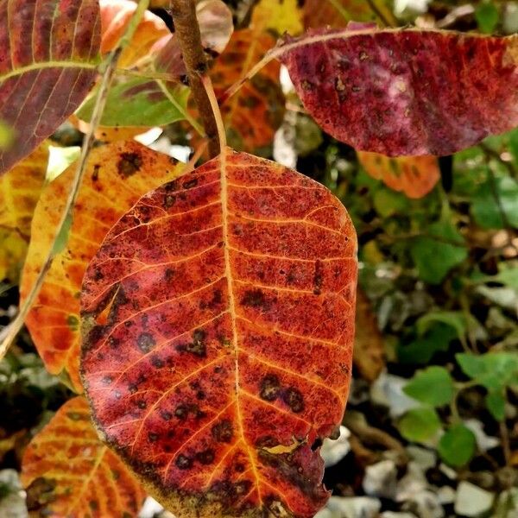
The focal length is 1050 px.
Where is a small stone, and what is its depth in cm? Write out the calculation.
Pixel: (392, 394)
Edges: (375, 380), (409, 409)
Apparent span = sqrt((409 - 375)**2 + (409 - 380)**2) = 45 px
Real span ~ 1.7 cm
Distance from the camera = focal length * real span / apparent span = 1050 * 1.7 / 45 = 39.7 cm
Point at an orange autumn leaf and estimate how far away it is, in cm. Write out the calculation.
Pixel: (85, 238)
Edges: (38, 350), (124, 143)
Apparent span = sqrt((124 - 38)**2 + (350 - 143)**2) = 224 px
Real span ~ 5.3 cm
Distance from the camera = focal length * real span / apparent span = 1050 * 5.3 / 224 = 24.8 cm
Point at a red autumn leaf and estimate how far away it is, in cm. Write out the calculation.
Pixel: (224, 337)
Edges: (213, 514), (236, 154)
Apparent span = sqrt((236 - 213)**2 + (514 - 154)**2) = 361 px
Real span ~ 7.0 cm
Distance from the camera = focal length * real span / apparent span = 1050 * 7.0 / 361 = 20.4 cm
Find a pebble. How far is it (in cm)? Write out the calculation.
Pixel: (472, 500)
Edges: (456, 496), (492, 504)
Apparent span = sqrt((492 - 456)**2 + (504 - 496)**2) = 37 px
Real span ~ 1.2 cm
Distance from the camera = focal length * real span / apparent span = 1050 * 1.2 / 37 = 34.1 cm
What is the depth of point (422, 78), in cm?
22.2
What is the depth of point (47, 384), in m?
0.363
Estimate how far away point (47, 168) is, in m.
0.286
